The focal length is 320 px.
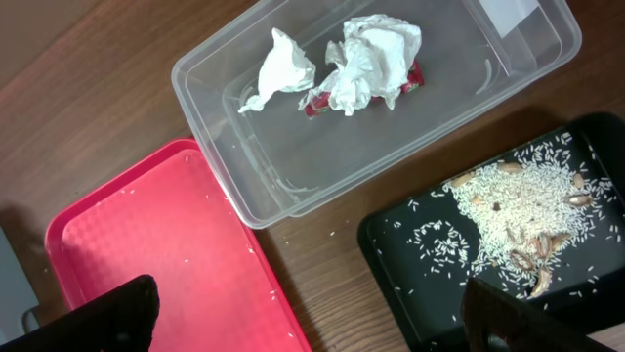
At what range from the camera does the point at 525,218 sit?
0.337 m

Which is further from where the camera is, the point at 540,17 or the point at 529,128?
the point at 529,128

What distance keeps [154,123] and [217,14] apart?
0.169 m

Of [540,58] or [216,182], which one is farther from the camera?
[216,182]

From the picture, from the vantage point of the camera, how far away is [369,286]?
37.2cm

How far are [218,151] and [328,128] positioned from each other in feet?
0.445

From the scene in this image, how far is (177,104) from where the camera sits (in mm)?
426

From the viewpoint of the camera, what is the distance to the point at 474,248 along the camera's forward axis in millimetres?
348

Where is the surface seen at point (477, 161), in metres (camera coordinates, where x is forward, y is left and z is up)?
(0.351, -0.186, 0.014)

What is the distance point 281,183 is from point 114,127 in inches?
10.23

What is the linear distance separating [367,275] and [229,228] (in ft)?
0.596

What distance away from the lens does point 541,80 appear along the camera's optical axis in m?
0.339

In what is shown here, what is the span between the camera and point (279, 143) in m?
0.394

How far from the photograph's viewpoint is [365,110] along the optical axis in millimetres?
373

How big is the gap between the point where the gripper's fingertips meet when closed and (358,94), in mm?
265

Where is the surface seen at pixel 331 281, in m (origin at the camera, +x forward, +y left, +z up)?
(0.381, -0.026, -0.128)

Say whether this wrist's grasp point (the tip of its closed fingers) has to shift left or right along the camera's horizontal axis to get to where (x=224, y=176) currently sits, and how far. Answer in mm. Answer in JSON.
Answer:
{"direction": "left", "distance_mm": 82}

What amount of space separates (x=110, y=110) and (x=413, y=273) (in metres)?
0.458

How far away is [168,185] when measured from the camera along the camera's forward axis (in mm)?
424

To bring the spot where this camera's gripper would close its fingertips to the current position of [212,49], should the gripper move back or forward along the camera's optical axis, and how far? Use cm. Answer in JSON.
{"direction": "forward", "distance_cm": 21.2}

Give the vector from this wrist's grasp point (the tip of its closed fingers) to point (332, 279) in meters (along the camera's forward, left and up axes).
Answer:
(0.286, -0.028, -0.090)

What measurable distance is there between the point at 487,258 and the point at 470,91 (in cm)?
18.5

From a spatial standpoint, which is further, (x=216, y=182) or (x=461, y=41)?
(x=216, y=182)

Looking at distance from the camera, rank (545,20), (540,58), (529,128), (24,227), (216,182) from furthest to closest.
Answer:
1. (24,227)
2. (216,182)
3. (529,128)
4. (540,58)
5. (545,20)

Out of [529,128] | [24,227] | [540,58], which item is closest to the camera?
[540,58]

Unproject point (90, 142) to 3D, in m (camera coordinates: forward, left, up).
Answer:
(0.454, 0.317, 0.047)

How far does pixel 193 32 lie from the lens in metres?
0.421
